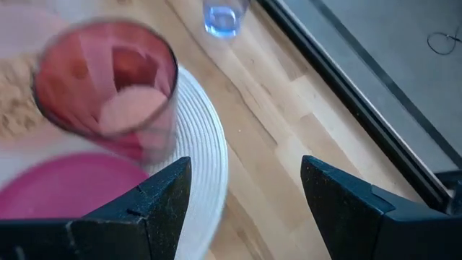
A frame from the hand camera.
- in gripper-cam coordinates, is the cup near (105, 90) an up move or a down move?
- Up, as the camera sees it.
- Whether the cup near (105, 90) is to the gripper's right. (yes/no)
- No.
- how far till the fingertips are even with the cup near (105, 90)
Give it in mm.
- 123 mm.
